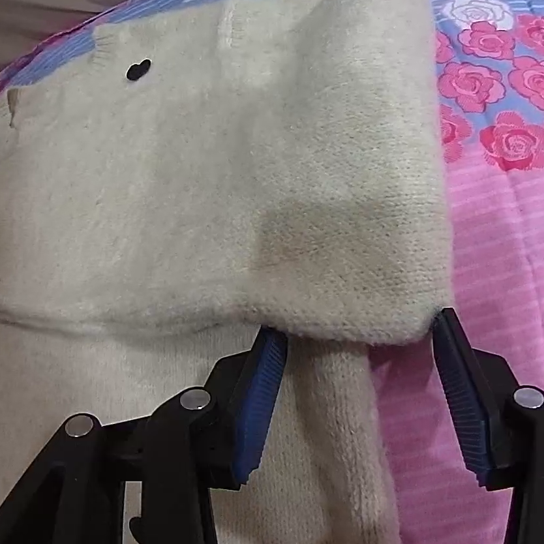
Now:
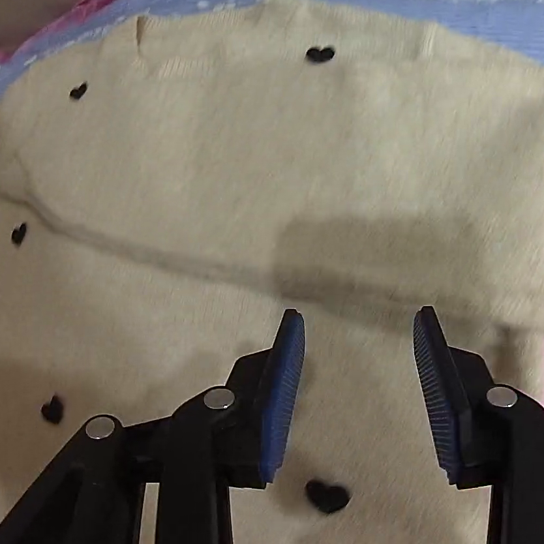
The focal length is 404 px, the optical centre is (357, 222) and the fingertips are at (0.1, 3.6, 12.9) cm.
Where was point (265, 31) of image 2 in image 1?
[96, 66]
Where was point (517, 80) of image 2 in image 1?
[310, 15]
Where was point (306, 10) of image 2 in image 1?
[127, 31]
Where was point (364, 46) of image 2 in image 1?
[177, 46]
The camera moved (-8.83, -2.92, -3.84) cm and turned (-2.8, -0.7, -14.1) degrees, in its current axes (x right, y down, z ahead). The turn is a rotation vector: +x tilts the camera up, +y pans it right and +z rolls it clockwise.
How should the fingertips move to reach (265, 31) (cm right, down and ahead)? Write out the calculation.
Same point in image 1: (96, 66)
Lens distortion: too large to triangulate
Depth ≈ 27.6 cm
Right of the camera ≈ -7.0 cm
Down from the camera ≈ -14.5 cm
Offset = (right, down, depth) - fingertips = (-7.0, -14.5, 27.6) - (0.1, 3.6, 12.9) = (-7.1, -18.1, 14.7) cm
Would closing now pinch that exact spot? no
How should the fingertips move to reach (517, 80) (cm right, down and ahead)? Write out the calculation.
Same point in image 1: (310, 15)
Lens distortion: too large to triangulate
Depth ≈ 23.9 cm
Right of the camera ≈ 10.5 cm
Down from the camera ≈ -9.4 cm
Offset = (right, down, depth) - fingertips = (10.5, -9.4, 23.9) - (0.1, 3.6, 12.9) = (10.4, -13.0, 11.0) cm
Would closing now pinch that exact spot? no
